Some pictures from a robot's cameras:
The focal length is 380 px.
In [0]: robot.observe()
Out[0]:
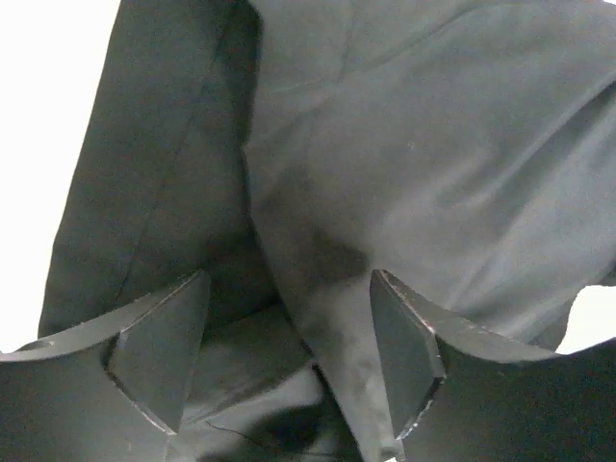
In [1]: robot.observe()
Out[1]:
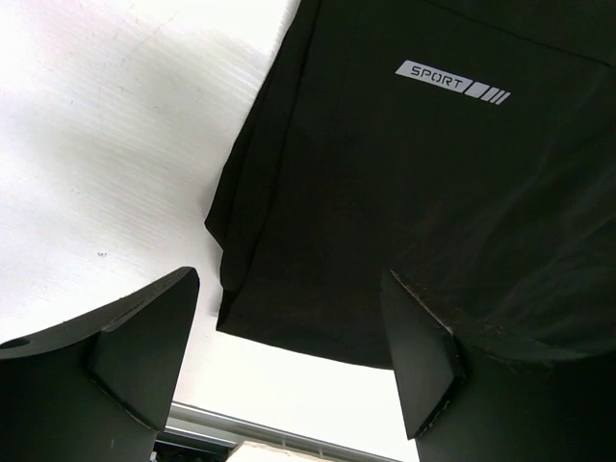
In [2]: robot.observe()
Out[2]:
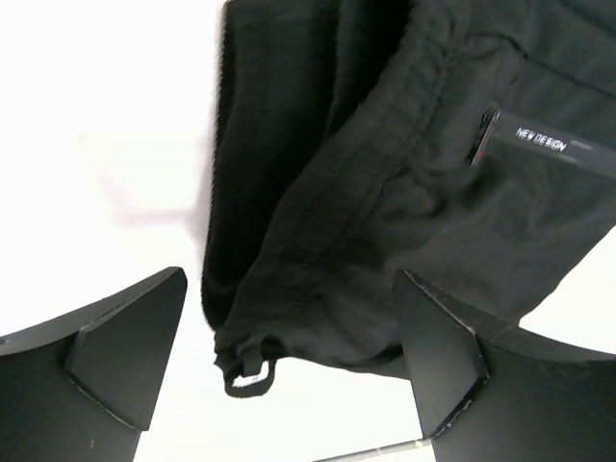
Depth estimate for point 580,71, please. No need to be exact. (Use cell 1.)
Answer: Somewhere near 215 millimeters.
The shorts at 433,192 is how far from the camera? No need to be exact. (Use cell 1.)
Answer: I'd say 250 millimeters.
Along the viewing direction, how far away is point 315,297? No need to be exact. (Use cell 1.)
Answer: Looks like 291 millimeters.
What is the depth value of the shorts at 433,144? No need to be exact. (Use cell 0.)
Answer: Around 149 millimeters.
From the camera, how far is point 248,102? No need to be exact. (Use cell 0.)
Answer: Approximately 110 millimeters.
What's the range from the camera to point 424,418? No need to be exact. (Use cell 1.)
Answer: Estimated at 96 millimeters.
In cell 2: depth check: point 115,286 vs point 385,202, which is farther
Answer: Point 115,286.
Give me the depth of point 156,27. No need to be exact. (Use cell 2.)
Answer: Somewhere near 136 millimeters.
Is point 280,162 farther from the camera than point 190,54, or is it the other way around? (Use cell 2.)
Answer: It would be point 280,162.
